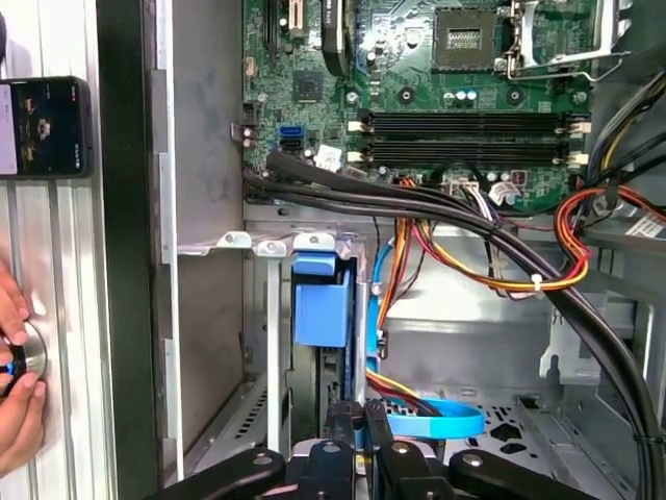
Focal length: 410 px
Between the surface at (70, 225) and the surface at (647, 270), which is further from where the shot was taken? Answer: the surface at (70, 225)
Estimate depth: the surface at (413, 275). I need it in meters. Answer: 0.326 m
What's the camera depth reading for the surface at (357, 52)? I need it in meters. Answer: 0.291 m
Estimate depth: the surface at (283, 401). I need it in meters. Answer: 0.188 m
